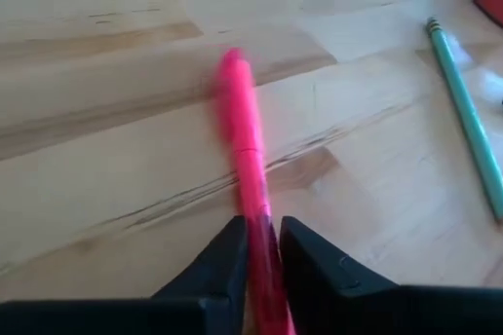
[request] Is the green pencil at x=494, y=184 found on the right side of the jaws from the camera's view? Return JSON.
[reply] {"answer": true}
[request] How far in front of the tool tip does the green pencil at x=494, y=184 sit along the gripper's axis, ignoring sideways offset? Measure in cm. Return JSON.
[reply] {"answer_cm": 2.5}
